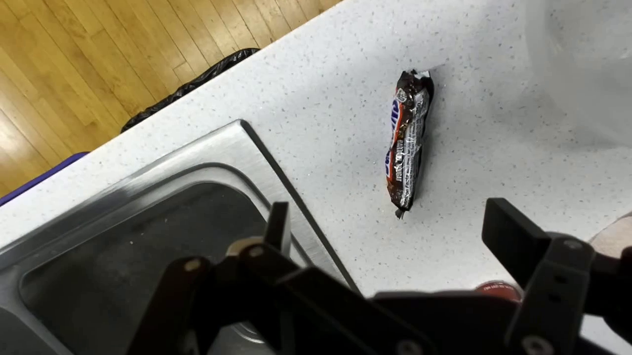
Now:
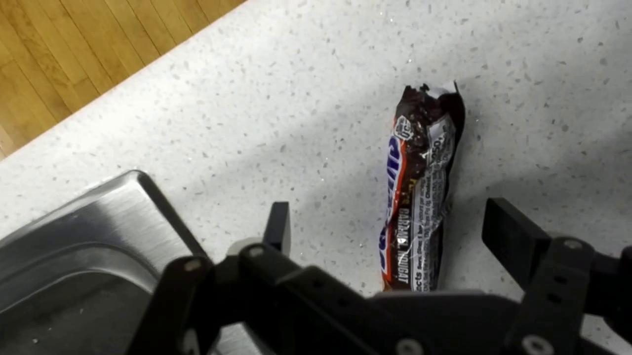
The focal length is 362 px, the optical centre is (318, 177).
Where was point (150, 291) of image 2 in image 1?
[246, 192]
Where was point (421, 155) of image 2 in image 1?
[410, 110]
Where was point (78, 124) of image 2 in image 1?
[206, 91]
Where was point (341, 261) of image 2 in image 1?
[362, 172]
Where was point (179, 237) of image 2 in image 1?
[266, 159]
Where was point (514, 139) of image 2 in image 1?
[462, 100]
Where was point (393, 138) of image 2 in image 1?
[395, 100]
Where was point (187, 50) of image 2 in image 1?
[275, 47]
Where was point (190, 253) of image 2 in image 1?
[272, 169]
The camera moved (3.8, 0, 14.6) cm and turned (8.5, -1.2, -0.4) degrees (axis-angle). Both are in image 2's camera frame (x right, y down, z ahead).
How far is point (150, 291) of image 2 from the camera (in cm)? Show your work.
In image 1: (246, 192)
Lens distortion: small
Corrected for the turn = (246, 192) rotated by (-8.5, 1.2, 0.4) degrees = (252, 246)
Disparity in x = 252 - 150 = 102 px
Pixels from centre = 252 - 318 = -66 px
Depth = (focal length × move right - pixels from centre × move ahead) / disparity = (362 × 3.8 - (-66) × 14.6) / 102 = (1375.6 - (-963.6)) / 102 = 2339.2 / 102 = 22.9 cm
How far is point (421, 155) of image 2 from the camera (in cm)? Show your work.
In image 1: (410, 110)
Lens distortion: small
Corrected for the turn = (410, 110) rotated by (-8.5, 1.2, 0.4) degrees = (417, 165)
Disparity in y = 165 - 155 = 10 px
Pixels from centre = 165 - 177 = -12 px
Depth = (focal length × move down - pixels from centre × move ahead) / disparity = (362 × 0 - (-12) × 14.6) / 10 = (0 - (-175.2)) / 10 = 175.2 / 10 = 17.5 cm
